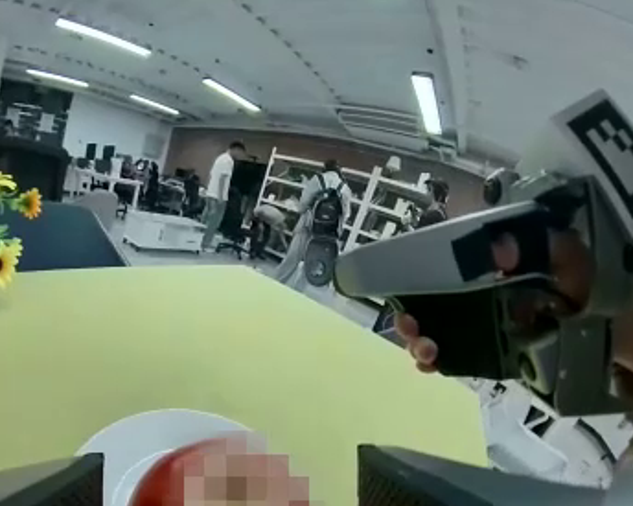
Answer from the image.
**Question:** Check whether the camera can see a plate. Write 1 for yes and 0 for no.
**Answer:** 1

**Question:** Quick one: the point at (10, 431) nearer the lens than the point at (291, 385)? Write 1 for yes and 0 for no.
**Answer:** 1

